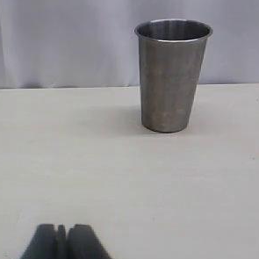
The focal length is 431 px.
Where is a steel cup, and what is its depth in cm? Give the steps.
Position in the image: (172, 74)
Endpoints: (173, 19), (173, 132)
Size in the image = 132 - 19 = 113 px
Actual size ~ 14.1 cm
Depth = focal length * actual size / size in the image = 431 * 14.1 / 113 = 53.8 cm
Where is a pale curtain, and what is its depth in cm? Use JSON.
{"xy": [55, 22], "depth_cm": 63.3}
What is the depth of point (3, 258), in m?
0.376
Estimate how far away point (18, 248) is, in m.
0.385
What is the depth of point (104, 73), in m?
0.673
